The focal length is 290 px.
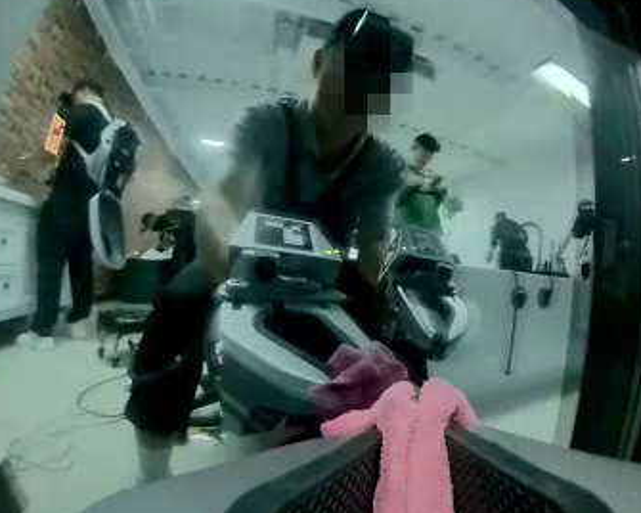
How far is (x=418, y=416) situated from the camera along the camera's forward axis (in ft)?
0.294

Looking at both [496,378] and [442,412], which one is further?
[496,378]

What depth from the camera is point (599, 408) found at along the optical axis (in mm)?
201

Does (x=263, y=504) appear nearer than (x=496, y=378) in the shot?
Yes

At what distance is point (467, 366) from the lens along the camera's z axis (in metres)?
0.898

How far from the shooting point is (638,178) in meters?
0.194

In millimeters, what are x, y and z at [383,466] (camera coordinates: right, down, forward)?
(18, 74, 85)

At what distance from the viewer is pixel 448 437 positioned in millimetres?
80

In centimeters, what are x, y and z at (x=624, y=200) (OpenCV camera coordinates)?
(33.2, -7.9, 20.9)

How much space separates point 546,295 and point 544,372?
14.26 inches

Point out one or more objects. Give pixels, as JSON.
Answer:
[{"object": "glass", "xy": [161, 131]}]

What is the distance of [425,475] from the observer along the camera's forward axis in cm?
7.7

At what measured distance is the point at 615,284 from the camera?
21.2 cm

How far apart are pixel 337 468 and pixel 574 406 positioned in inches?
14.48

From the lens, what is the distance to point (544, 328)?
3.224 ft

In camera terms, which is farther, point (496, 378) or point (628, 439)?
point (496, 378)

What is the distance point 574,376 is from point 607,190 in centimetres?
24.0

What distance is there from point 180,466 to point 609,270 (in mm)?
923
